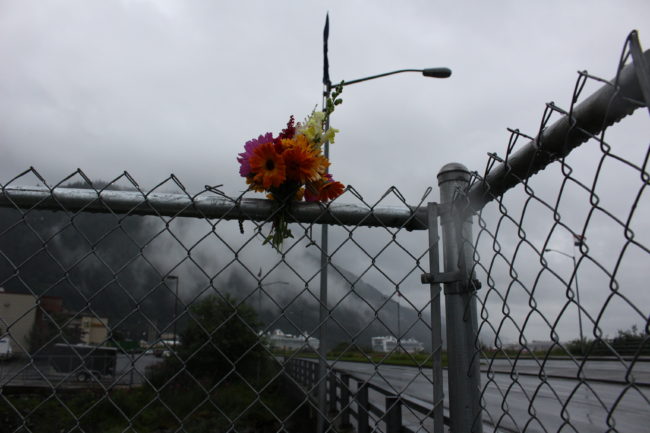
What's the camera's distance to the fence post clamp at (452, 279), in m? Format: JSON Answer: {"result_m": 1.163}
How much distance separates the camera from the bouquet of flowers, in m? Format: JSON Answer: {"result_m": 1.176}
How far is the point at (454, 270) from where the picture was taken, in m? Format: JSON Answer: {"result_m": 1.166}
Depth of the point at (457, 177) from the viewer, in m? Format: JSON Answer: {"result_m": 1.206}
